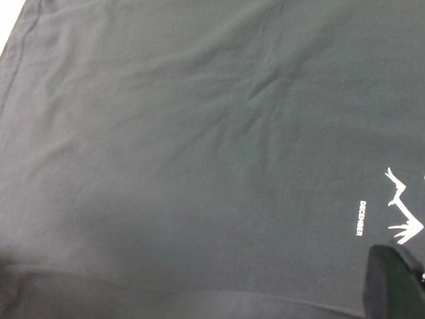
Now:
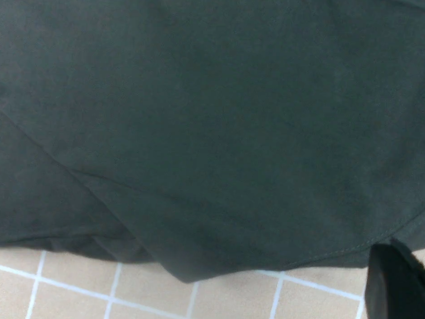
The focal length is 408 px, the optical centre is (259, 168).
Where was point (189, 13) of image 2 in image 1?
[260, 163]
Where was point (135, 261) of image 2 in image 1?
out of view
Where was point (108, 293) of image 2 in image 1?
out of view
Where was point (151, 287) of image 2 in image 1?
out of view
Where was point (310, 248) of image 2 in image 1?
out of view
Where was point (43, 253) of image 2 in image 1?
out of view
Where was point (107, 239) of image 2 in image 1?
out of view
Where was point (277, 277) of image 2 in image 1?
out of view
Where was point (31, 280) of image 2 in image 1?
out of view
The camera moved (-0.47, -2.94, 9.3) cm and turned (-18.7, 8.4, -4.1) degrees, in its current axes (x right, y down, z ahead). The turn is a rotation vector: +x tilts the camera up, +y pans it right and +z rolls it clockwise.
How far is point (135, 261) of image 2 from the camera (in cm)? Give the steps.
In image 1: out of view, so can't triangulate
Estimated depth: about 24.5 cm
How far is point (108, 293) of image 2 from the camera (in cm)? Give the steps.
In image 1: out of view, so can't triangulate
Estimated depth: about 24.8 cm
